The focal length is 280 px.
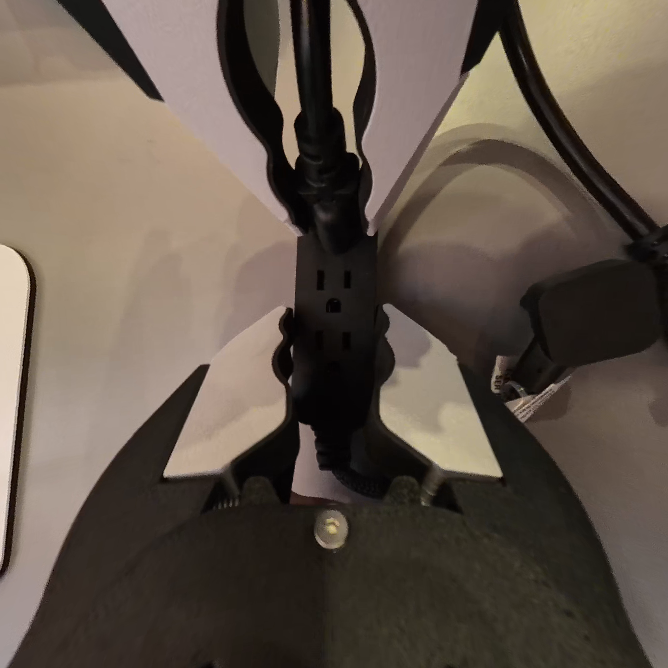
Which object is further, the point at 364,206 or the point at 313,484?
the point at 313,484

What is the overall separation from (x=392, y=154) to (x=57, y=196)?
230 millimetres

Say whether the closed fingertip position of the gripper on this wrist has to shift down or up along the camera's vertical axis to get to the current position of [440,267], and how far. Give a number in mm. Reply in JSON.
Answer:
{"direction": "up", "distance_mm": 24}

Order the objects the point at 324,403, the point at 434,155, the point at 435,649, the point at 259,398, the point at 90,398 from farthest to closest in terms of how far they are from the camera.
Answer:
the point at 90,398 → the point at 434,155 → the point at 324,403 → the point at 259,398 → the point at 435,649

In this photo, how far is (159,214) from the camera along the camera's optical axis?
0.174 meters

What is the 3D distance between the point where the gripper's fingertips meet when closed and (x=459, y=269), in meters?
0.069

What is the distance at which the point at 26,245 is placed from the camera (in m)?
0.188

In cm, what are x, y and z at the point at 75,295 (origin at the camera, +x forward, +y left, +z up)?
(18.1, 16.6, 2.5)

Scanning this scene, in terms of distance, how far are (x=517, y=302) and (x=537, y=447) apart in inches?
3.80

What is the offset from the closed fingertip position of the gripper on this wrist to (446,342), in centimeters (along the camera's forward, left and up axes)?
(0.3, -5.8, -1.5)

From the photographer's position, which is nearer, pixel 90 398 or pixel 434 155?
pixel 434 155

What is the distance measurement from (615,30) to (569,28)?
2.1cm

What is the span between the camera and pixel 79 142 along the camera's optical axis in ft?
0.604

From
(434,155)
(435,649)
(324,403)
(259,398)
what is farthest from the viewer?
(434,155)

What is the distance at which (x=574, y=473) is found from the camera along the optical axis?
0.134m

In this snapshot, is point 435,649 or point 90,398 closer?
point 435,649

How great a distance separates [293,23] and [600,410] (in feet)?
0.610

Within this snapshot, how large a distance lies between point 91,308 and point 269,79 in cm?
17.4

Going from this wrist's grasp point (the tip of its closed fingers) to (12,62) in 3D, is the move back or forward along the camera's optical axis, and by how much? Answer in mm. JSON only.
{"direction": "forward", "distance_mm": 52}

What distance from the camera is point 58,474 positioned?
0.177 metres

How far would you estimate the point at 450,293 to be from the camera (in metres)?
0.146

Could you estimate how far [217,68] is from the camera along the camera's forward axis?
0.199 ft

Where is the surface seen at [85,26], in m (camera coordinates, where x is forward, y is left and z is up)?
(0.056, 0.049, 0.061)

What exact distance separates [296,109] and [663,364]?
228 mm

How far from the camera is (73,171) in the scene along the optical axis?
184mm

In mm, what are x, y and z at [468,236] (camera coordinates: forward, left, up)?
(146, -70, 51)

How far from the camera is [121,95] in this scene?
0.181 metres
